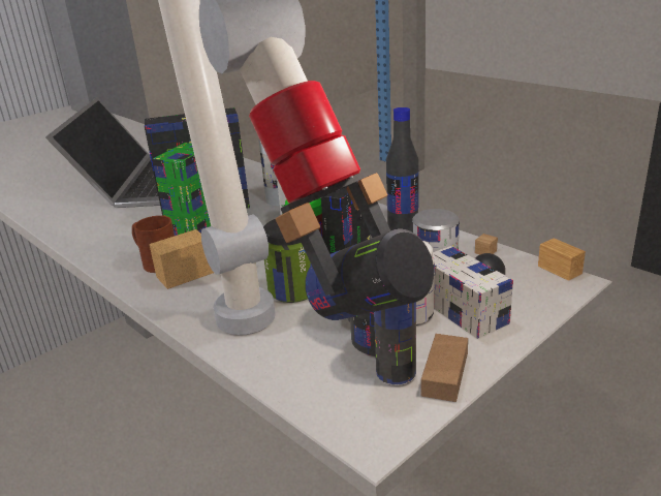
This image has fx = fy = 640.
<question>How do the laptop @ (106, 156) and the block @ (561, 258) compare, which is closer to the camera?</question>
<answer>block</answer>
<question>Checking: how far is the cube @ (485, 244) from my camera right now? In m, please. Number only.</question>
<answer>1.11</answer>
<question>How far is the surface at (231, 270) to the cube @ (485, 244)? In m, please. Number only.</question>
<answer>0.45</answer>
